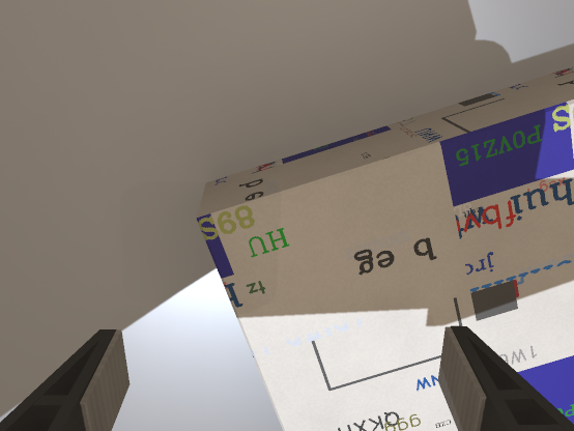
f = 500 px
The actual distance between the box seen at 434,254 and point 0,317 is close to 145 mm.
The distance separating point 486,194 and point 381,94 is roughly 44 mm.
The box seen at 434,254 sits 139 mm from the camera.
Point 500,94 sits 149 mm from the camera.
The distance from the camera to point 217,83 is 149 mm.
From the lens, point 498,334 is about 151 mm away.
Between point 486,194 and point 0,317, the nearer to the camera turns out to be point 486,194.
